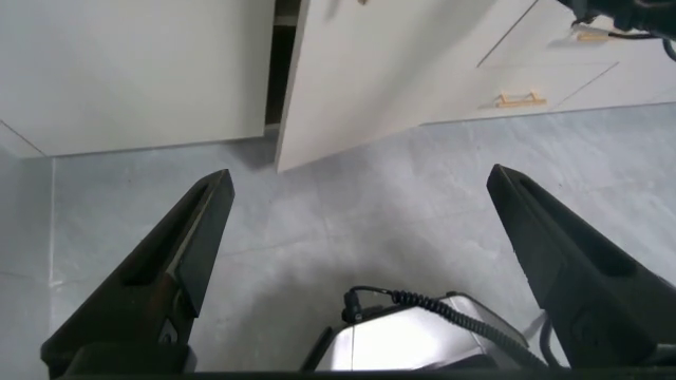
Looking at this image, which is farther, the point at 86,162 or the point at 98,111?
the point at 86,162

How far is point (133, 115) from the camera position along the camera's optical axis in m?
0.553

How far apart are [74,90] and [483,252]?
2.961 ft

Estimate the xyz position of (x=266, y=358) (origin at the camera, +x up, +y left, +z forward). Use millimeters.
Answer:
(-328, 137, 681)

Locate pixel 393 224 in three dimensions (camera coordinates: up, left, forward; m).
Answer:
(-0.075, -0.141, 0.845)

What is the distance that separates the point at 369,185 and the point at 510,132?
1.740 ft

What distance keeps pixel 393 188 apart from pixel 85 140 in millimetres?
650

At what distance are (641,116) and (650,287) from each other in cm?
168.3

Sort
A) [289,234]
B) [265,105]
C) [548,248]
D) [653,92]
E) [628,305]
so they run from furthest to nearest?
[653,92] > [289,234] > [265,105] > [548,248] > [628,305]

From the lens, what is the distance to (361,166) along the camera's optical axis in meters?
0.879

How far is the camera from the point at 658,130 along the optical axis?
4.289 ft

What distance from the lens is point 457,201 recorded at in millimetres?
922

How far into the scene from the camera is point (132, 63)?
456mm

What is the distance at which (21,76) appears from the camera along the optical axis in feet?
1.407

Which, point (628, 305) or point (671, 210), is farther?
point (671, 210)

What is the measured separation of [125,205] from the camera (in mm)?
704

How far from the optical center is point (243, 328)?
689mm

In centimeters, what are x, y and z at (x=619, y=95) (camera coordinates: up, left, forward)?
(29.8, -86.4, 103.5)

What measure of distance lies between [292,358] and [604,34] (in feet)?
2.982

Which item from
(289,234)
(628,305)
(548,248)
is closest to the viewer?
(628,305)

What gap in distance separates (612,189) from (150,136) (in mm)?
1326

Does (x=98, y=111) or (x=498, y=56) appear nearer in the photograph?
(x=98, y=111)

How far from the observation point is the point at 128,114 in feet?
1.795
